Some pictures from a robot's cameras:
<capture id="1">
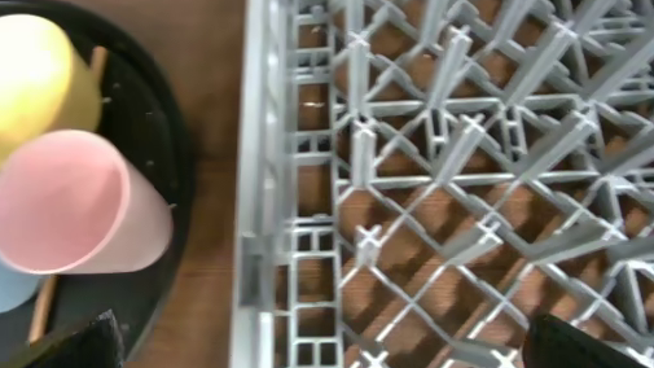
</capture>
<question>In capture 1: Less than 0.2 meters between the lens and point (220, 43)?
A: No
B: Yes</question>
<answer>A: No</answer>
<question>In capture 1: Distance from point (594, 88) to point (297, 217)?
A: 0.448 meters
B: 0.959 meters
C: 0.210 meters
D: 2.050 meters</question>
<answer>C: 0.210 meters</answer>
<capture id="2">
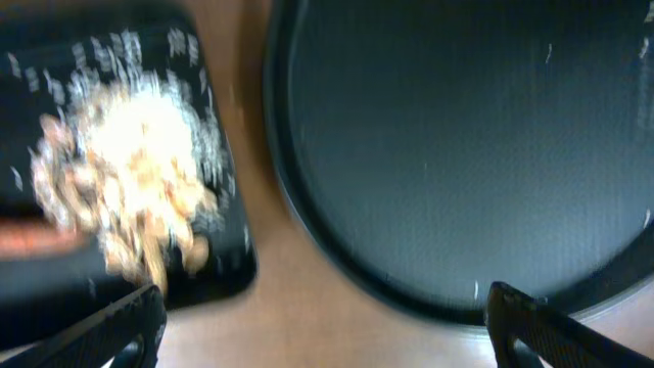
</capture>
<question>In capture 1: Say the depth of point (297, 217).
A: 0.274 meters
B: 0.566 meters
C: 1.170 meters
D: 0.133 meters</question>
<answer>A: 0.274 meters</answer>
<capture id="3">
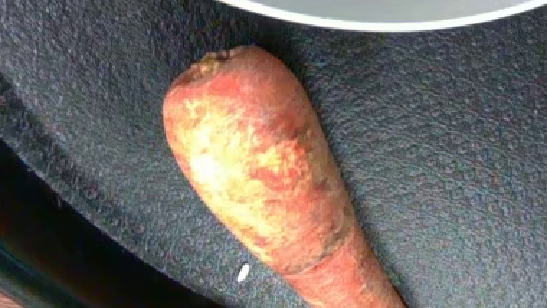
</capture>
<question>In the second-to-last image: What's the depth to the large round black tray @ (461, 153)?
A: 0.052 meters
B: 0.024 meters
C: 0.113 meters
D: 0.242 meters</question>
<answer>D: 0.242 meters</answer>
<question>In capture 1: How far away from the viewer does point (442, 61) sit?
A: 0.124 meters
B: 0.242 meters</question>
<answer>B: 0.242 meters</answer>
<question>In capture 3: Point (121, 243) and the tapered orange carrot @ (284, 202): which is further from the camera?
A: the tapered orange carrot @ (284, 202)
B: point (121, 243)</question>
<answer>B: point (121, 243)</answer>
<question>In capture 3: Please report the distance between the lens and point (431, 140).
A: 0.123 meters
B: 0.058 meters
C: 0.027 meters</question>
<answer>A: 0.123 meters</answer>
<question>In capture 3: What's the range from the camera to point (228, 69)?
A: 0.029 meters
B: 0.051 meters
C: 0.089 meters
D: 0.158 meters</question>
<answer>C: 0.089 meters</answer>
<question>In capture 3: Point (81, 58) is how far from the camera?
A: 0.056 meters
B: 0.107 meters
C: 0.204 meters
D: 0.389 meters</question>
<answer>B: 0.107 meters</answer>
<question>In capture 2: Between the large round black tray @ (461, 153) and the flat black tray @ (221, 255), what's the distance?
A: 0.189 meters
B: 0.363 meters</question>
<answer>A: 0.189 meters</answer>
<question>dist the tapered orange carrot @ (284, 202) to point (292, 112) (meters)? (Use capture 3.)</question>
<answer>0.018 meters</answer>
